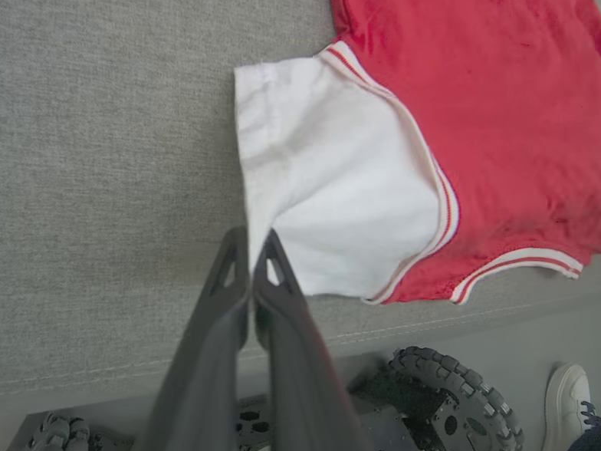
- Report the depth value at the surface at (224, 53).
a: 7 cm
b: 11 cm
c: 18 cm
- c: 18 cm
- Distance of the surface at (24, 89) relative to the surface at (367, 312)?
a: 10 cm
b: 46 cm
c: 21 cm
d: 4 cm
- c: 21 cm
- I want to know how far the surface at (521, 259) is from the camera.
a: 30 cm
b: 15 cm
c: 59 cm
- a: 30 cm
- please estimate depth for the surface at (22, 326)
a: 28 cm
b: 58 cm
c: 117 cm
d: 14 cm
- d: 14 cm
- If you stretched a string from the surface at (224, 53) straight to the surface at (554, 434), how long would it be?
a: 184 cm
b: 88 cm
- b: 88 cm
